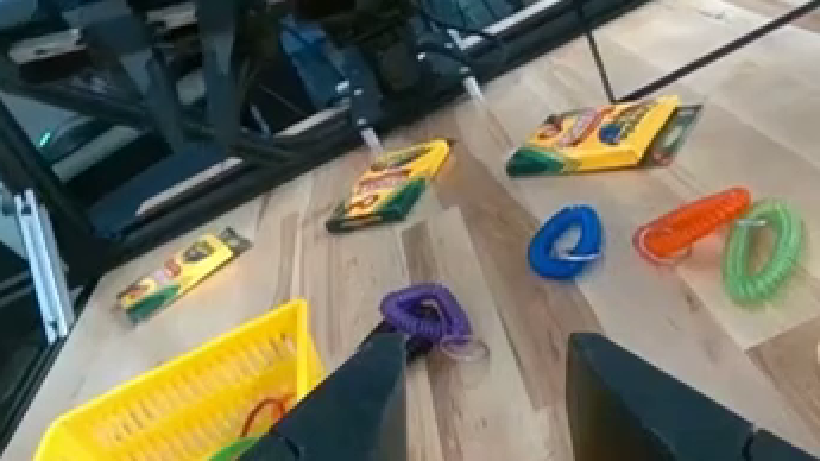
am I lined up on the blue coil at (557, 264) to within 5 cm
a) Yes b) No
b
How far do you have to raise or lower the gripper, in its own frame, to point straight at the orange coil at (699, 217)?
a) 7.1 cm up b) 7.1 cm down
b
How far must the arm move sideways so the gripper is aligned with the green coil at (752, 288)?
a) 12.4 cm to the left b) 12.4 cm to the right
b
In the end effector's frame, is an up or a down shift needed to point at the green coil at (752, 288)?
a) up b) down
b
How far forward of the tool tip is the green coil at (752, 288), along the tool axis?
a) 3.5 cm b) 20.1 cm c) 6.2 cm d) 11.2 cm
b
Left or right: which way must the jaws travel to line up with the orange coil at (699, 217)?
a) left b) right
b
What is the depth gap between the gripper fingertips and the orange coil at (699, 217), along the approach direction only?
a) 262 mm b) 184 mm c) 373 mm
a
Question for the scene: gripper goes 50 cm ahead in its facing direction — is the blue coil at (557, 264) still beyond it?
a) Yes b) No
b
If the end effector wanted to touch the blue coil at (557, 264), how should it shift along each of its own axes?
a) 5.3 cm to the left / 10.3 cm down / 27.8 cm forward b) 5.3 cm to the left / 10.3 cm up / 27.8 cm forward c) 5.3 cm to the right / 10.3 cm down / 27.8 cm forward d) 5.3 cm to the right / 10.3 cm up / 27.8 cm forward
c
